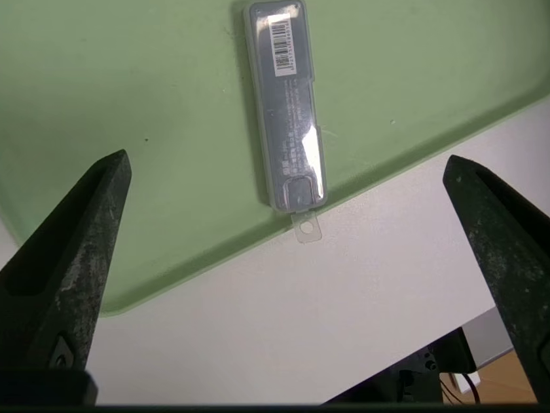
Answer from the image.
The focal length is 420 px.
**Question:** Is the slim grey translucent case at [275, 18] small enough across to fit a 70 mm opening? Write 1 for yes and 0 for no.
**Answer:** 1

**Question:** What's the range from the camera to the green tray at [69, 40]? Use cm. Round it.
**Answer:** 23 cm

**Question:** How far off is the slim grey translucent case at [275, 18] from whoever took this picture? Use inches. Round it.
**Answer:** 9 in

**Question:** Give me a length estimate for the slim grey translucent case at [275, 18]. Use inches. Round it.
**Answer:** 5 in

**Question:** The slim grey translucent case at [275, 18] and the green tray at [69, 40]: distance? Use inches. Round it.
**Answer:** 5 in

